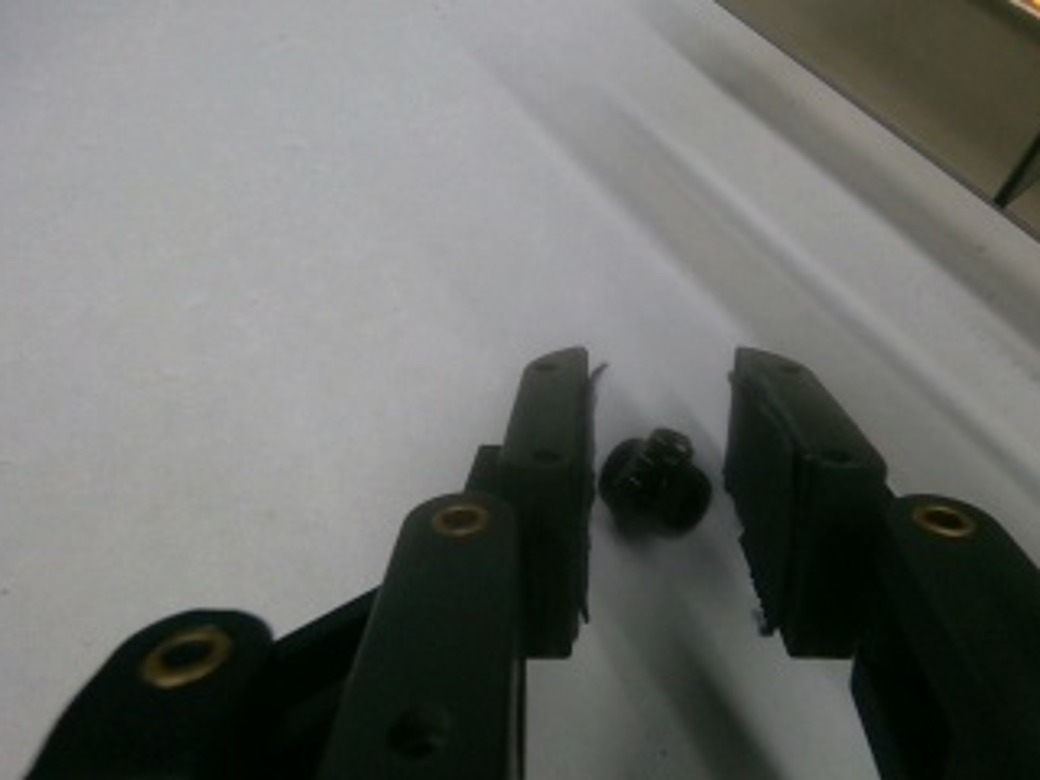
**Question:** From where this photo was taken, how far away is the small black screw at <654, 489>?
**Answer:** Close to 105 mm.

